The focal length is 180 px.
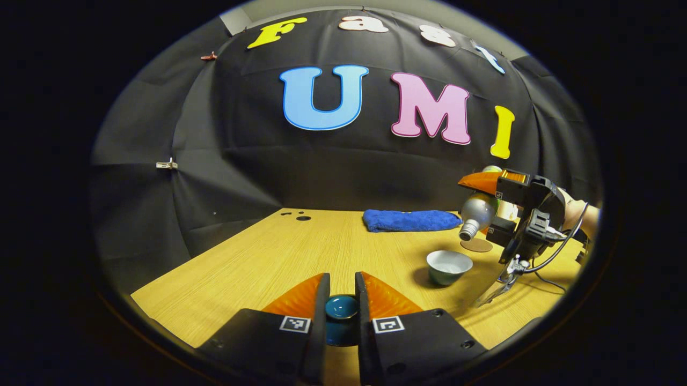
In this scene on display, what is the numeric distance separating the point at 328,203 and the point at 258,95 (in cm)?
60.3

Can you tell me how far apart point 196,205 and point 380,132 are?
2.765ft

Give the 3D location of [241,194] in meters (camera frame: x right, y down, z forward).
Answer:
(-0.450, -0.012, 0.670)

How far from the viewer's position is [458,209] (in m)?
0.681

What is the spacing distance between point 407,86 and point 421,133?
0.227 m

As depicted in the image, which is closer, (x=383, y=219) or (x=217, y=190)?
(x=383, y=219)

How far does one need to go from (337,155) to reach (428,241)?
453mm

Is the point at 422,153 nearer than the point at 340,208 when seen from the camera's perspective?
Yes

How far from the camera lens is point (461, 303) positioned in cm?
15.7

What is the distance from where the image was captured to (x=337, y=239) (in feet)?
1.416

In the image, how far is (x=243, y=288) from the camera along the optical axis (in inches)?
7.76

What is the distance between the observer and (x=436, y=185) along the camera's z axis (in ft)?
2.127

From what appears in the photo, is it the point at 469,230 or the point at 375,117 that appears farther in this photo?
the point at 375,117

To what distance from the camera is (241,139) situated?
1.915ft

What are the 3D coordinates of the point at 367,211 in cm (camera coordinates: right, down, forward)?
(9.6, 6.1, 64.3)

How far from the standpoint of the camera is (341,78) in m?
0.506

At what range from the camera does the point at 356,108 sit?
546 millimetres
